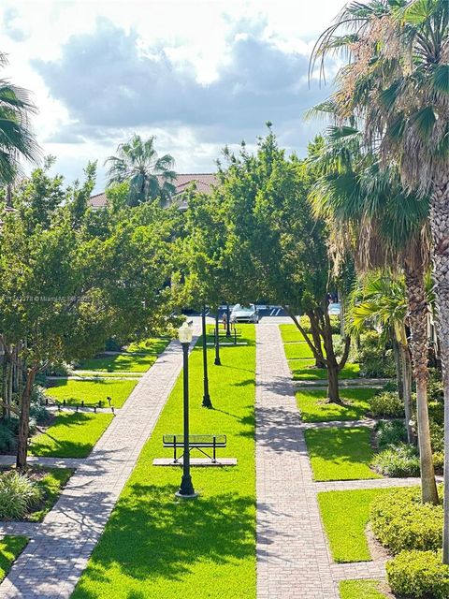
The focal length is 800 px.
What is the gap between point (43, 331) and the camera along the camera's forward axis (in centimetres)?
1825

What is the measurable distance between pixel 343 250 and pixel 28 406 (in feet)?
32.3

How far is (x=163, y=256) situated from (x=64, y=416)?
811cm

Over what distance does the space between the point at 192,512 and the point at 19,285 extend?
6.42 m

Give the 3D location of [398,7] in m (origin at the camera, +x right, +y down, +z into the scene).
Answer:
(2.89, -4.83, 13.22)

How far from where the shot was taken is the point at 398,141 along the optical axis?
1262 centimetres

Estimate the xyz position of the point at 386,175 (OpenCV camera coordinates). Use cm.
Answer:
(288, -220, 1418)

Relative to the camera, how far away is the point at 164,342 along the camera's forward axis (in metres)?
44.9

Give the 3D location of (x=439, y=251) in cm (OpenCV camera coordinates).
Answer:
(346, -78, 1285)

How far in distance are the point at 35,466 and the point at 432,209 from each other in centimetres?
1290

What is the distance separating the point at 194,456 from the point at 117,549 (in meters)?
6.60

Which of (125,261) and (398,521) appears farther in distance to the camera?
(125,261)

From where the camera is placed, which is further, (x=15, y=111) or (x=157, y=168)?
(x=157, y=168)

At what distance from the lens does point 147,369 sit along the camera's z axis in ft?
119

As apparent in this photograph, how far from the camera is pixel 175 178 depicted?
180ft

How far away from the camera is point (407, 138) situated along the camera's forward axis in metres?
12.3

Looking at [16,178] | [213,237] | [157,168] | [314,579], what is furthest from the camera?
[157,168]

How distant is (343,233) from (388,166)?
187 centimetres

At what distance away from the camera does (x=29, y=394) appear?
20562mm

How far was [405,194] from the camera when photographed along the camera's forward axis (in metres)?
14.2

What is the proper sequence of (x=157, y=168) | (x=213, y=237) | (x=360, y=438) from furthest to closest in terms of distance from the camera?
(x=157, y=168)
(x=213, y=237)
(x=360, y=438)

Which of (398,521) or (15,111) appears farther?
(15,111)

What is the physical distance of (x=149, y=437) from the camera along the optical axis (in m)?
24.0
